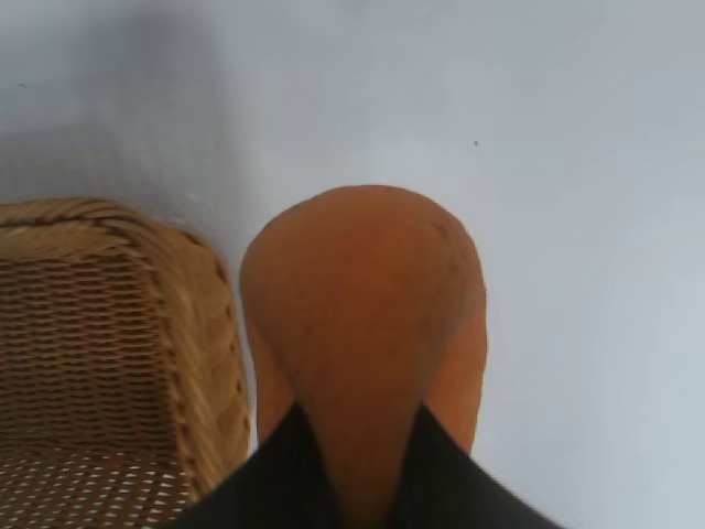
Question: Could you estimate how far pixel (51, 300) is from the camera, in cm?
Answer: It's about 34.4 cm away.

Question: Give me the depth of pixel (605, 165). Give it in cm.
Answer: Approximately 26.2 cm.

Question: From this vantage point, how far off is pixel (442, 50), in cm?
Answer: It's about 27.0 cm away.

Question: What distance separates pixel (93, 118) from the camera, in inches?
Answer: Roughly 12.6 in from the viewpoint.

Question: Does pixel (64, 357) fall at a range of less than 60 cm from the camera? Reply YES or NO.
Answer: YES.

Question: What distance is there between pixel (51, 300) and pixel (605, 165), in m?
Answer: roughly 0.317 m

